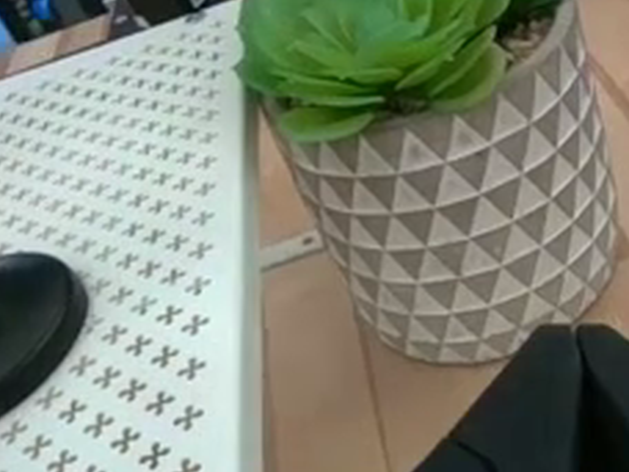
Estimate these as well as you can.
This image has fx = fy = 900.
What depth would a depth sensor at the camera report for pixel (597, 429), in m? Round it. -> 0.08 metres
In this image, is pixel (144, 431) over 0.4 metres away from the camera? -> no
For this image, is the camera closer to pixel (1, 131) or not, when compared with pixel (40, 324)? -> no
